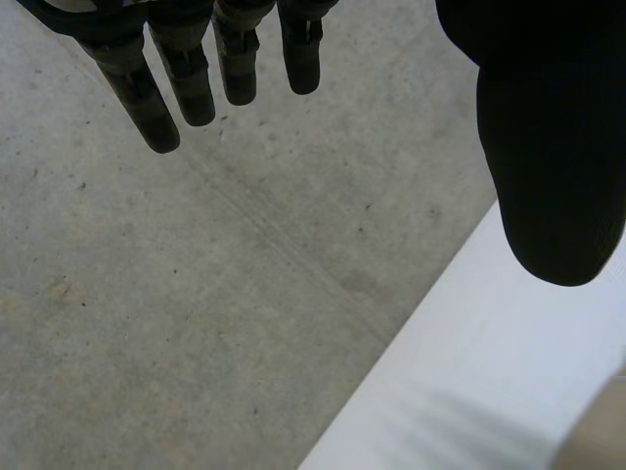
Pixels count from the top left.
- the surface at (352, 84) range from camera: 644 mm
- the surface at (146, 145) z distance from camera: 552 mm
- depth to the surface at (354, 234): 613 mm
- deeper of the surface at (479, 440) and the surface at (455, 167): The surface at (455, 167)
